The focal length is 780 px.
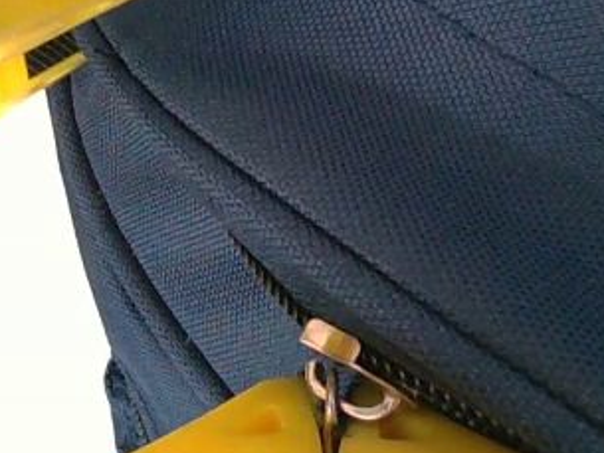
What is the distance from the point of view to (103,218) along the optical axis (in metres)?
0.122

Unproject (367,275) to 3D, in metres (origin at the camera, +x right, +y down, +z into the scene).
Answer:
(0.007, 0.005, 0.079)

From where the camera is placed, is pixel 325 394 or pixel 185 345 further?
pixel 185 345

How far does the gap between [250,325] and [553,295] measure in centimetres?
4.1

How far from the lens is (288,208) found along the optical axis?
0.087 metres

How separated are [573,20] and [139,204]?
65mm

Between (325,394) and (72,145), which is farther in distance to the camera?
(72,145)

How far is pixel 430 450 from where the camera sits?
77 millimetres

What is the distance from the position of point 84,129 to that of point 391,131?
0.059 metres

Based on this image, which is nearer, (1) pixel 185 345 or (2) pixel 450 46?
(2) pixel 450 46

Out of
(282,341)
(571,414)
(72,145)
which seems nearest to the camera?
(571,414)

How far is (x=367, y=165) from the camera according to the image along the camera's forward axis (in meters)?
0.085

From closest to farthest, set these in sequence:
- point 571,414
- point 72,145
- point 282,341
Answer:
point 571,414
point 282,341
point 72,145

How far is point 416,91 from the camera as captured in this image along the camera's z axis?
0.280ft

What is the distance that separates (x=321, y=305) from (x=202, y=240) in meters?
0.026

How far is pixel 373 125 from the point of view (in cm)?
8.6

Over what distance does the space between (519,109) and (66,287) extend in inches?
7.92

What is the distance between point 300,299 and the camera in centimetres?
8.6

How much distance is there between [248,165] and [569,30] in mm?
38

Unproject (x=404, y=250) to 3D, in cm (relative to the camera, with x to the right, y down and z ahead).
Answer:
(1.0, 0.2, 7.9)

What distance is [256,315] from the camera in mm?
99

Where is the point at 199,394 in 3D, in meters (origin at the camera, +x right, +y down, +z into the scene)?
(-0.015, 0.024, 0.114)

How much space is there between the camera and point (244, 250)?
0.093 meters
